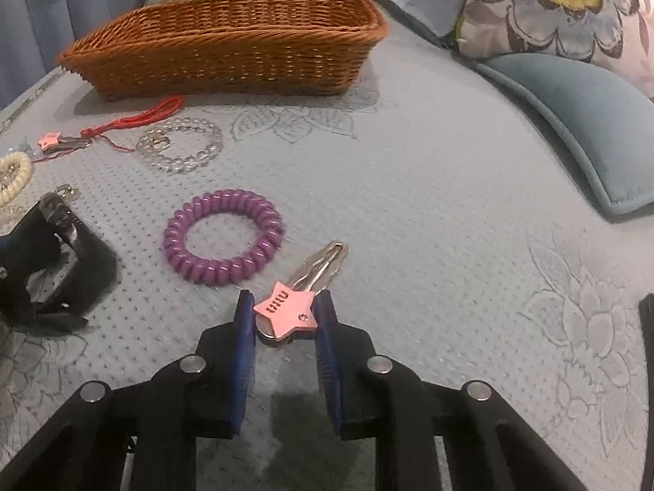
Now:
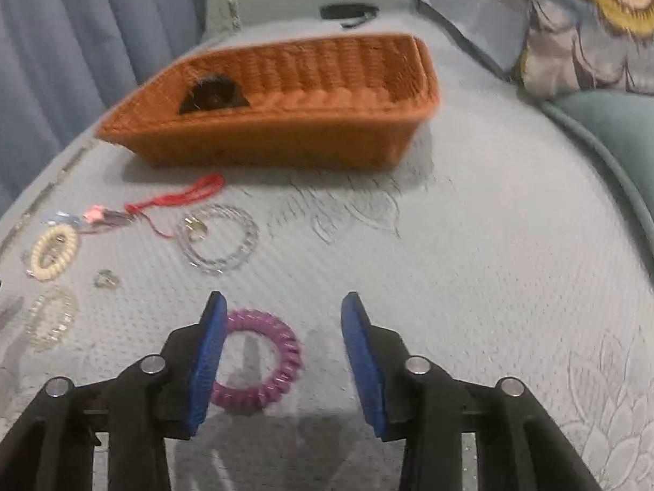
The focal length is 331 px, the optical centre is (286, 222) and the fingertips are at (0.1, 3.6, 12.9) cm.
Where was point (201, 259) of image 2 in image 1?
[166, 162]
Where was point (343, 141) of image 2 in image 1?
[300, 60]
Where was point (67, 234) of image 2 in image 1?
[21, 160]
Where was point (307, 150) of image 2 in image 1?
[265, 72]
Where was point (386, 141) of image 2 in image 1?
[340, 62]
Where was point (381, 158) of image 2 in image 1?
[334, 82]
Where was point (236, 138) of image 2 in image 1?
[197, 60]
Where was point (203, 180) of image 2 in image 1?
[162, 103]
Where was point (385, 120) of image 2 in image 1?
[342, 37]
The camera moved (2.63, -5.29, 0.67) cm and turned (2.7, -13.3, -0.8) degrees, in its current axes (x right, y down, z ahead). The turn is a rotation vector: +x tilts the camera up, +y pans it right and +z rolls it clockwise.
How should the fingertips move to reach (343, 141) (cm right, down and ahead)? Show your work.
In image 1: (300, 60)
Lens distortion: too large to triangulate
Depth by eye ≈ 20.8 cm
Right of the camera ≈ 3.7 cm
Down from the camera ≈ -5.2 cm
Offset = (right, down, depth) - fingertips = (3.7, -5.2, 20.8) - (0.1, 3.6, 12.9) = (3.6, -8.8, 7.9) cm
Between the fingers? no
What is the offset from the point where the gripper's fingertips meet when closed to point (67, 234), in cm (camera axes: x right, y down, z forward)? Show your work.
In image 1: (21, 160)
Lens distortion: too large to triangulate
Depth by eye ≈ 24.0 cm
Right of the camera ≈ -18.9 cm
Down from the camera ≈ 1.0 cm
Offset = (right, down, depth) - fingertips = (-18.9, 1.0, 24.0) - (0.1, 3.6, 12.9) = (-19.0, -2.6, 11.1) cm
Between the fingers? no
